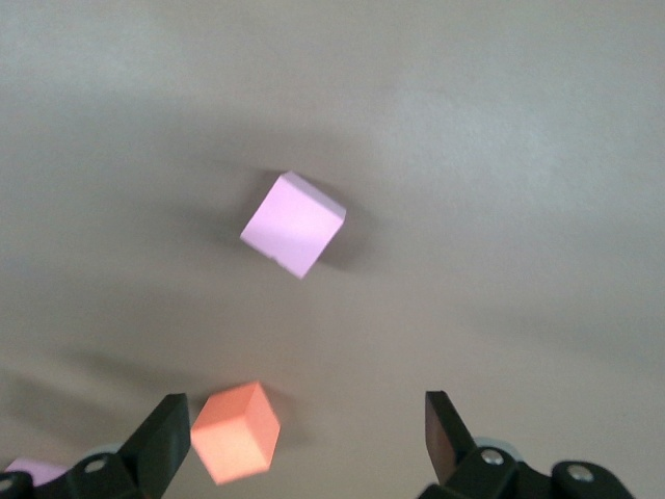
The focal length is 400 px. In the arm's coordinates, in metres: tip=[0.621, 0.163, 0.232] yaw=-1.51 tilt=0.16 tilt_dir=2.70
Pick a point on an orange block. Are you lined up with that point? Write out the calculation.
Orange block: pixel (236, 426)
Spot straight below the gripper: (340, 250)
Gap right in the picture ≈ -0.096 m
Gap up in the picture ≈ -0.154 m
Picture right, in the arm's axes = (cos(yaw), sin(yaw)) = (cos(-1.51), sin(-1.51)) = (0.061, -0.998)
Picture up, in the arm's axes = (-sin(yaw), cos(yaw)) = (0.998, 0.061)
Move = gap right × picture right + gap up × picture up = -0.096 × (0.061, -0.998) + (-0.154) × (0.998, 0.061) = (-0.160, 0.086) m
Target = tip + move = (0.621, 0.163) + (-0.160, 0.086) = (0.461, 0.249) m
Distance to move = √((-0.160)² + 0.086²) = 0.182 m
Lined up (within 0.02 m)? 0.182 ≥ 0.02, so no
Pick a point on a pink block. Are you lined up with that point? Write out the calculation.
Pink block: pixel (296, 220)
Spot straight below the gripper: (340, 250)
Gap right in the picture ≈ -0.033 m
Gap up in the picture ≈ 0.040 m
Picture right, in the arm's axes = (cos(yaw), sin(yaw)) = (cos(-1.51), sin(-1.51)) = (0.061, -0.998)
Picture up, in the arm's axes = (-sin(yaw), cos(yaw)) = (0.998, 0.061)
Move = gap right × picture right + gap up × picture up = -0.033 × (0.061, -0.998) + 0.040 × (0.998, 0.061) = (0.038, 0.035) m
Target = tip + move = (0.621, 0.163) + (0.038, 0.035) = (0.659, 0.198) m
Distance to move = √(0.038² + 0.035²) = 0.052 m
Lined up (within 0.02 m)? 0.052 ≥ 0.02, so no
